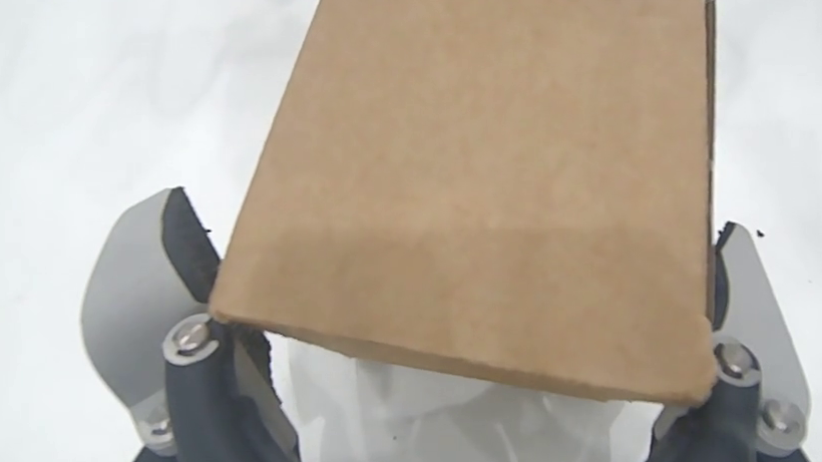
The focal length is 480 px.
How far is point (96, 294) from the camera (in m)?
0.077
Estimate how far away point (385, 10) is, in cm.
9.9
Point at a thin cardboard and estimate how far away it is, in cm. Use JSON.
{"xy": [482, 188], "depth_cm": 8.1}
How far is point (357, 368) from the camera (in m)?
0.152
